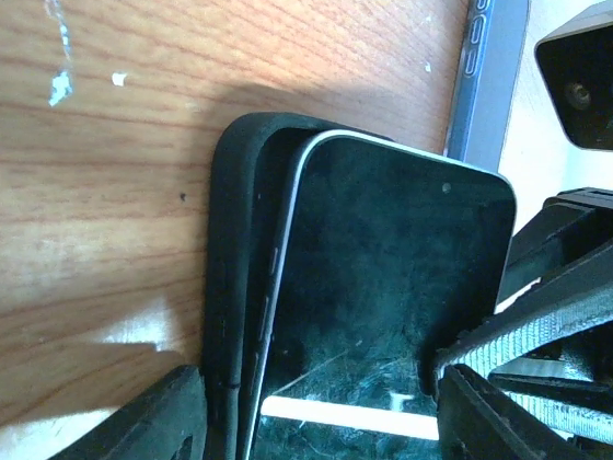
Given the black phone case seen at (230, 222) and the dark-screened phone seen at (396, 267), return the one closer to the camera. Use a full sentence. Of the black phone case seen at (230, 222) and the dark-screened phone seen at (396, 267), the lower depth value goes to the black phone case.
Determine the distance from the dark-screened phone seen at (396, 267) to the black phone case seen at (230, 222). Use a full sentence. The vector from the dark-screened phone seen at (396, 267) to the black phone case seen at (230, 222) has a length of 1.9 inches.
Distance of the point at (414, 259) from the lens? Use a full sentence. The point at (414, 259) has a depth from the camera of 4.6 inches.
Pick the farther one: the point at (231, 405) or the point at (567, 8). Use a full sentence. Seen from the camera, of the point at (231, 405) and the point at (567, 8) the further one is the point at (567, 8).
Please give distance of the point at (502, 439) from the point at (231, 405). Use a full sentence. A straight line from the point at (502, 439) to the point at (231, 405) would be 2.3 inches long.
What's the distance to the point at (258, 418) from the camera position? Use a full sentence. The point at (258, 418) has a depth from the camera of 4.0 inches.
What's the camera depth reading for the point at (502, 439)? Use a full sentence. From the look of it, the point at (502, 439) is 2.4 inches from the camera.
